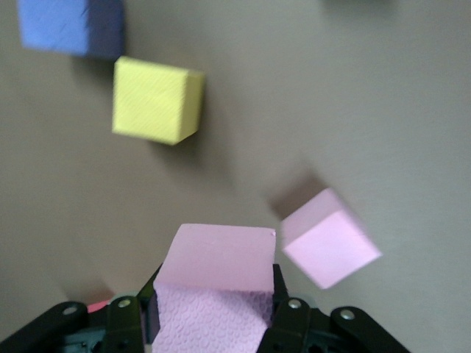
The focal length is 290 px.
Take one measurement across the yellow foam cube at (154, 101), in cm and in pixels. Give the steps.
True size: about 8.2 cm
Edges: (114, 93), (200, 111)
Apparent size = sqrt((200 - 114)^2 + (111 - 93)^2) = 88 px
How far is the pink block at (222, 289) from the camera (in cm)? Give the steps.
True size: about 5.3 cm
Edges: (154, 288), (273, 290)
Apparent size = sqrt((273 - 154)^2 + (290 - 288)^2) = 119 px
Depth = focal length * true size / apparent size = 290 * 5.3 / 119 = 12.9 cm
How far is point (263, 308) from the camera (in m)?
0.126
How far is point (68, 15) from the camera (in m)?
0.227
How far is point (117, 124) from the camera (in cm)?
24.7
